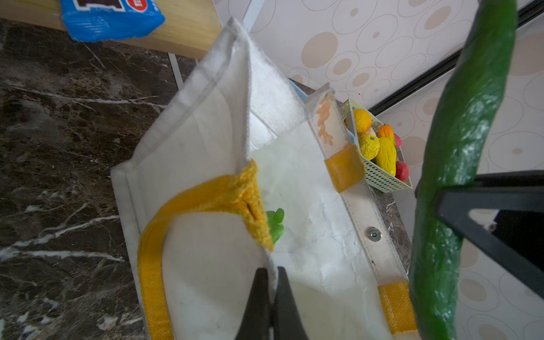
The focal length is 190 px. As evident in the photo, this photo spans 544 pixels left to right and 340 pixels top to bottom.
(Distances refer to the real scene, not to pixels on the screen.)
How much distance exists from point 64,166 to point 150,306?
183 mm

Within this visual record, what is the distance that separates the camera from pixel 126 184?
0.801 feet

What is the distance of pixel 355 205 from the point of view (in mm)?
224

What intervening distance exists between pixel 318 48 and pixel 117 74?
48.2 cm

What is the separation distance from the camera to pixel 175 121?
0.143 metres

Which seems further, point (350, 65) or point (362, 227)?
point (350, 65)

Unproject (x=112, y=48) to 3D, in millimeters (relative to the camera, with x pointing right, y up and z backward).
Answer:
(-251, 182, -303)

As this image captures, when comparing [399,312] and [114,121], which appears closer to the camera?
[399,312]

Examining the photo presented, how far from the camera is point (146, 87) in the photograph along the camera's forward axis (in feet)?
1.026

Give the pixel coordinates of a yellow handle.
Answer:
(206, 197)

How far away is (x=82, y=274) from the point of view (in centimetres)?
20.1

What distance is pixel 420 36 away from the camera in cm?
55.8

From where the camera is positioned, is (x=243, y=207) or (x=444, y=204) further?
(x=444, y=204)

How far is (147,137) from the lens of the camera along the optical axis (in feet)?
0.568

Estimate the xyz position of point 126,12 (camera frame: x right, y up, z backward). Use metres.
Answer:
(-0.105, 0.108, -0.139)

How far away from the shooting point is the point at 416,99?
2.415 ft

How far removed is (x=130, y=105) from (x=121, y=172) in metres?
0.106

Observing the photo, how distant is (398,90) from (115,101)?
2.999 feet
